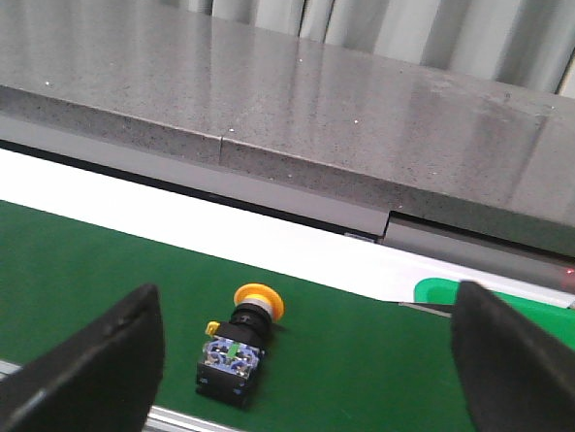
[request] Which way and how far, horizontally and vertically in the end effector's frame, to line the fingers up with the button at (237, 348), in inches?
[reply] 1.9 inches left and 5.2 inches down.
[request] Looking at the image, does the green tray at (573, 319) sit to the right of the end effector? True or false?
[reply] True.
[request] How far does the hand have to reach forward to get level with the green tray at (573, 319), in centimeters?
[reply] Approx. 29.6 centimeters.
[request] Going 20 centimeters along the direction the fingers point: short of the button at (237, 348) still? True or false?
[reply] False.
